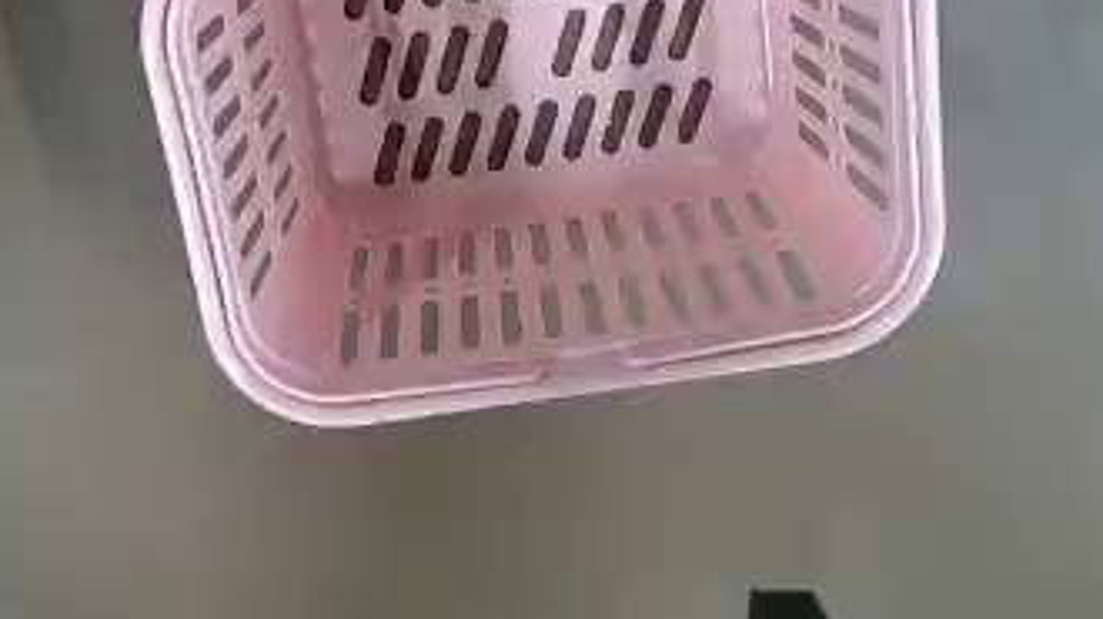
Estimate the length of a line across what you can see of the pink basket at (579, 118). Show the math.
Physical size ≈ 27.1 cm
Opposite edges: (175, 175), (933, 69)
Size in the image = √((933 - 175)² + (175 - 69)²) = 765 px
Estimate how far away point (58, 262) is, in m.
0.640
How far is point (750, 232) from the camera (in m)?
0.560
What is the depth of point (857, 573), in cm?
68.7
